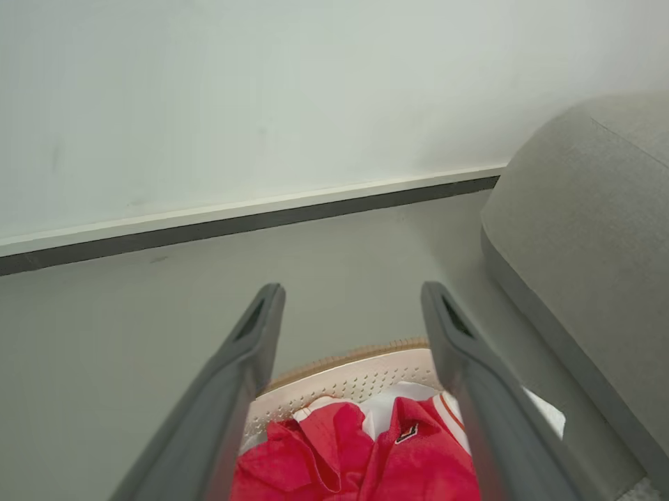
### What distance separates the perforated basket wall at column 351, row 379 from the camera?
around 37.8 centimeters

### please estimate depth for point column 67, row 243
around 54.3 centimeters

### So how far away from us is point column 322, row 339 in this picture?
around 52.3 centimeters

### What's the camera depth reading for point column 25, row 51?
around 37.6 centimeters

